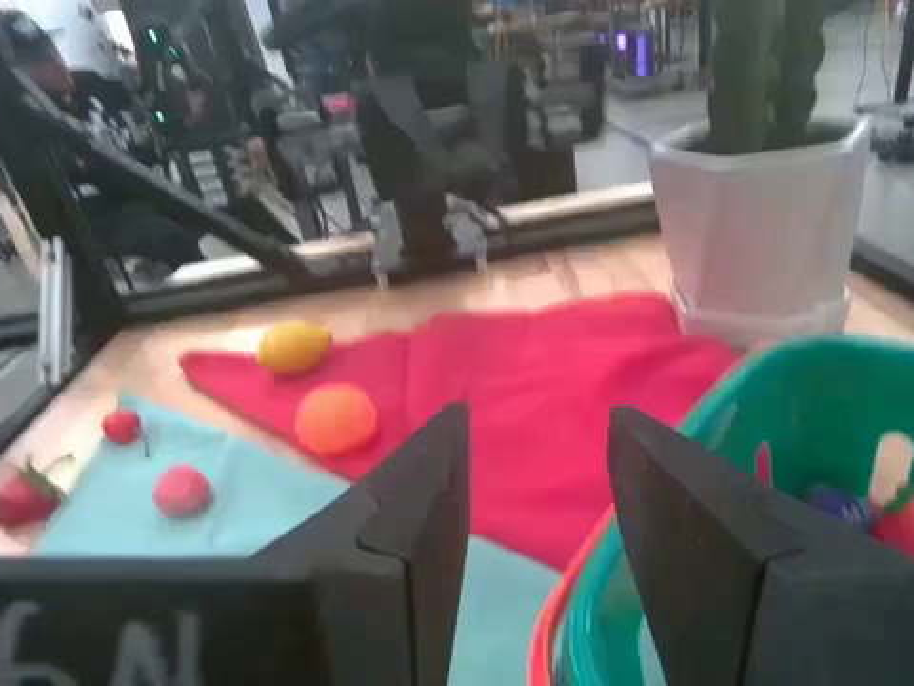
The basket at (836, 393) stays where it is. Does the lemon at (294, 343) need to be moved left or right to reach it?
right
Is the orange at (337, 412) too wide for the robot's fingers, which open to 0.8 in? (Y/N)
Y
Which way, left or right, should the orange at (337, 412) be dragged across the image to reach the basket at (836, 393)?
right
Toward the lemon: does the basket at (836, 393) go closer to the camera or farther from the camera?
farther
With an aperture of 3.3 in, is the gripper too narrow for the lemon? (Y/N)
N
